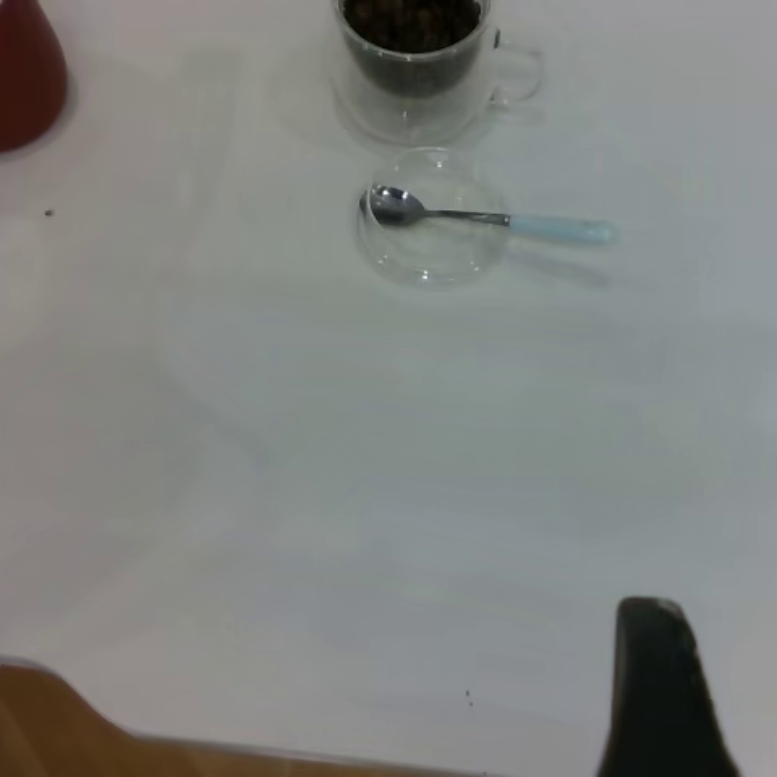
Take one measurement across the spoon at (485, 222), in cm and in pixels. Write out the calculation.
Physical size ~ 14.3 cm
Edges: (361, 202), (609, 242)
Size in the image = sqrt((609 - 361)**2 + (242 - 202)**2) = 251 px
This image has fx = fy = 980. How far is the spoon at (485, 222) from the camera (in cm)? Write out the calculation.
Distance from the camera = focal length * physical size / size in the image = 980 * 14.3 / 251 = 55.8 cm
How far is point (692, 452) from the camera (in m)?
0.51
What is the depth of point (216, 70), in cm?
60.4
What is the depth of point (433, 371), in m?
0.52
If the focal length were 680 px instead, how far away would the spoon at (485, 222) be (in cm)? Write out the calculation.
Distance from the camera = focal length * physical size / size in the image = 680 * 14.3 / 251 = 38.7 cm
